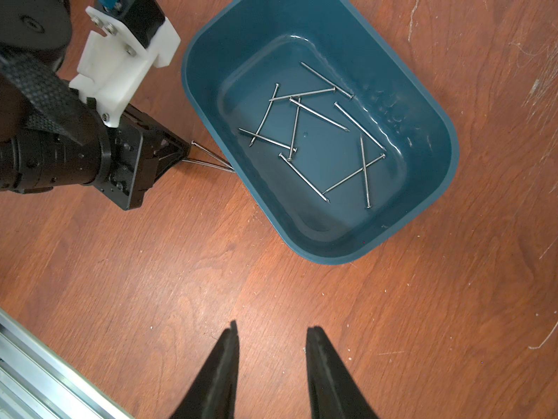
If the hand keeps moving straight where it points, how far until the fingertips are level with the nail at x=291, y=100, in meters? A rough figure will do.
0.23 m
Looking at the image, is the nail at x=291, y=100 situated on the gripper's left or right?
Right
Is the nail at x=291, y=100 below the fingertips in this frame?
No
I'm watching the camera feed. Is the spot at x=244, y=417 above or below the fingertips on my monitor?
Below
